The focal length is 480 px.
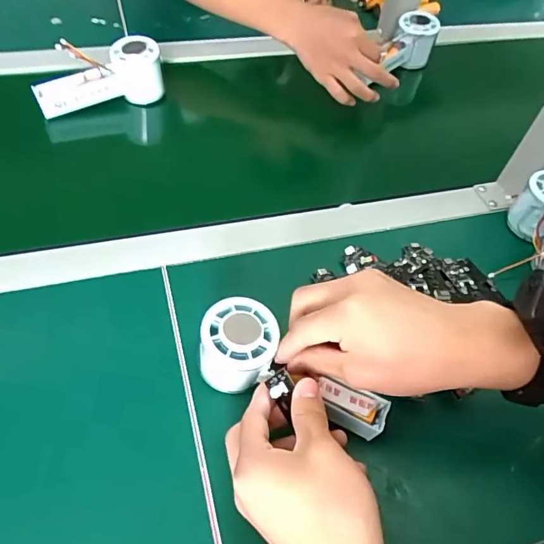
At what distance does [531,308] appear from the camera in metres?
0.28

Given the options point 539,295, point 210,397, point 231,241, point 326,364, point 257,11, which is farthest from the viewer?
point 257,11

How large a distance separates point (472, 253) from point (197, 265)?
28.7 centimetres

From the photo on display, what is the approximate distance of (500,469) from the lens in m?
0.38

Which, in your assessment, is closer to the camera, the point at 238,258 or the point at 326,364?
the point at 326,364

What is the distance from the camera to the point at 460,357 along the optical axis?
300mm

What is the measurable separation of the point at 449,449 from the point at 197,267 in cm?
26.7

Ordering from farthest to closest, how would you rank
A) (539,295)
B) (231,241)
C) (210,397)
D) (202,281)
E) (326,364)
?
(231,241) → (202,281) → (210,397) → (326,364) → (539,295)

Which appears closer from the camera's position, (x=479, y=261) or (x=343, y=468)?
(x=343, y=468)

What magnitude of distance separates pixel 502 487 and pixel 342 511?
17.9cm

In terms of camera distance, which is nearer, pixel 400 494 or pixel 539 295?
pixel 539 295

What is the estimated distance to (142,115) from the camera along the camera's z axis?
0.60m

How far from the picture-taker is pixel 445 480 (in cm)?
36.5

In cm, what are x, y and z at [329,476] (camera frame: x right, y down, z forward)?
(3.3, 11.7, 27.3)

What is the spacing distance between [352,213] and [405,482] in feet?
0.91

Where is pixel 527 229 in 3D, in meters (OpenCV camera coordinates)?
(0.268, -0.044, 0.504)

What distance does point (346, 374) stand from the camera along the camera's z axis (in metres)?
0.32

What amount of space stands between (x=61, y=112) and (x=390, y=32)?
19.87 inches

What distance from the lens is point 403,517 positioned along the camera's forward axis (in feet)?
1.12

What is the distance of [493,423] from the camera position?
1.280ft

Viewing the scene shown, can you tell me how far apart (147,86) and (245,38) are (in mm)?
193

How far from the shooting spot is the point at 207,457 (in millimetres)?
356

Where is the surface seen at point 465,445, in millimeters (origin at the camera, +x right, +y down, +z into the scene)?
(154, 138, 381)
